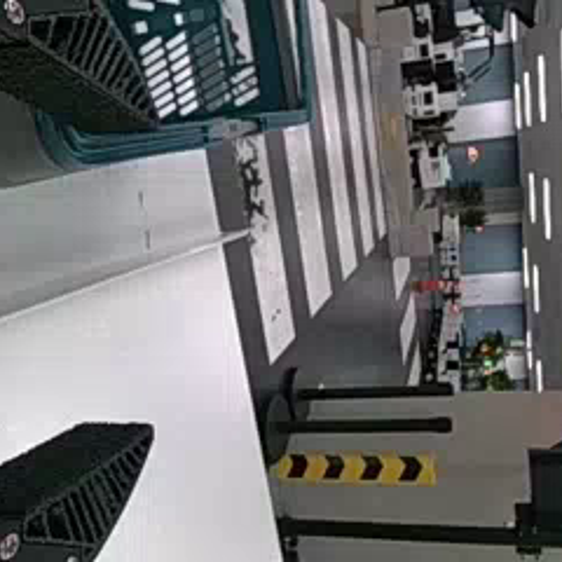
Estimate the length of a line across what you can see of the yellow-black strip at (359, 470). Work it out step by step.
Actual size: about 77.6 cm
Edge pixels: (277, 470), (434, 470)
Size in pixels = 434 - 277 = 157 px
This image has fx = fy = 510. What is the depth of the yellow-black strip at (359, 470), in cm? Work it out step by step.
Depth = focal length * actual size / size in pixels = 510 * 77.6 / 157 = 252.1 cm
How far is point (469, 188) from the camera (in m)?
12.067
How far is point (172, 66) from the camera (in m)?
0.438
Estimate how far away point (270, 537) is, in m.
0.662
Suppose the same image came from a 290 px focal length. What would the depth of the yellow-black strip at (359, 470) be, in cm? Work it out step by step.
Depth = focal length * actual size / size in pixels = 290 * 77.6 / 157 = 143.3 cm
